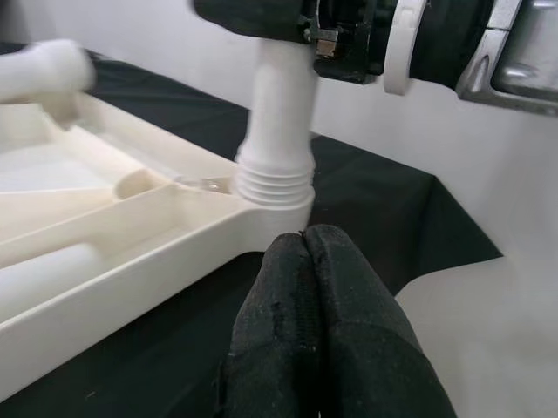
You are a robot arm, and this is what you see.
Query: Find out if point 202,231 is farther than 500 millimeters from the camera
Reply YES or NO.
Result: NO
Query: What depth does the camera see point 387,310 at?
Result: 64 millimeters
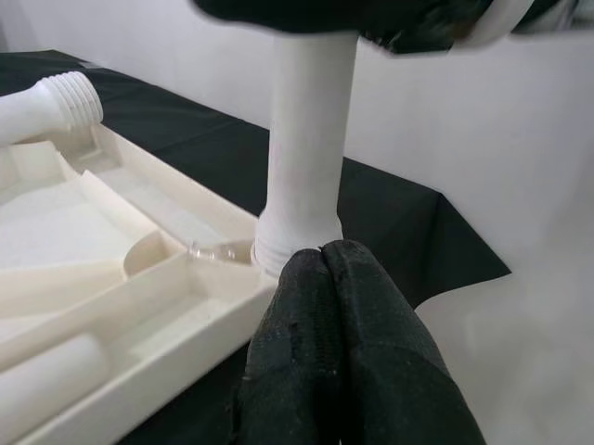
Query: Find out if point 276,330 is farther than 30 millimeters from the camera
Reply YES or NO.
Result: YES
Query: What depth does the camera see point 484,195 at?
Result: 387 millimeters
